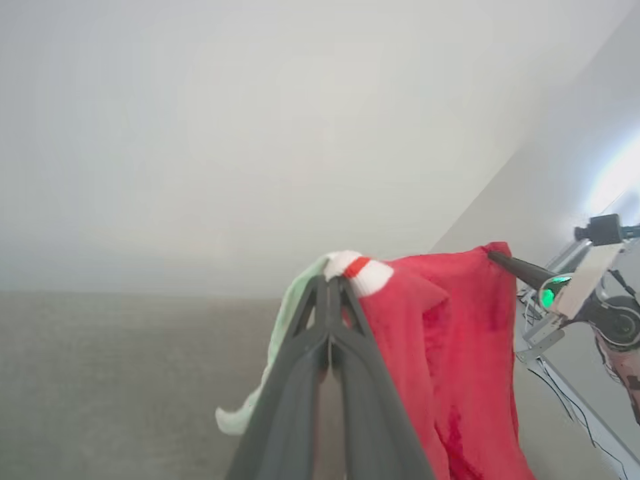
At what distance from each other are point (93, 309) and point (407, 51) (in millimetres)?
435

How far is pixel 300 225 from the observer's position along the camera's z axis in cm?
52.9

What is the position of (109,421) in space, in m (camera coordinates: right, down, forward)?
(-0.139, 0.120, 0.218)

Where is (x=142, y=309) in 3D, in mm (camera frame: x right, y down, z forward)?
(-158, 61, 296)

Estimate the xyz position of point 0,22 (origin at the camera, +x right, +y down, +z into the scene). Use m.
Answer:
(-0.251, -0.170, 0.242)

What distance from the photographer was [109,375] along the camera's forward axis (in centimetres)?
24.0

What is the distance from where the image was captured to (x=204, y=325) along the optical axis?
1.018 feet

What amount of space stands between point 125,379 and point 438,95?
1.627 feet

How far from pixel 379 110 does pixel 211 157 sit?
23.2 centimetres

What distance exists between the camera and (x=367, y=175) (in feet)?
1.685

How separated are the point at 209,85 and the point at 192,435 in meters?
0.315

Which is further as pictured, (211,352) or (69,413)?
(211,352)

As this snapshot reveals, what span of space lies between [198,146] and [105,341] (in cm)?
22.3

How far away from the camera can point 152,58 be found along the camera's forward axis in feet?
0.985

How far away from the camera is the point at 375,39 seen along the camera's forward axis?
367 mm

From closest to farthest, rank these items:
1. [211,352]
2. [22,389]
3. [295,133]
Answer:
[22,389] < [211,352] < [295,133]

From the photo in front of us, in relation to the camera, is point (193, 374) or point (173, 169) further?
point (173, 169)

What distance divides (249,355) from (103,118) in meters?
0.271

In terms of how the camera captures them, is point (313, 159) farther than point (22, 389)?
Yes

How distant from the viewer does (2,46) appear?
253 millimetres

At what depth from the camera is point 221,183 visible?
0.423 metres

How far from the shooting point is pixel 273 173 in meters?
0.443

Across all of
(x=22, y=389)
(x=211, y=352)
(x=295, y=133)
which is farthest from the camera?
(x=295, y=133)
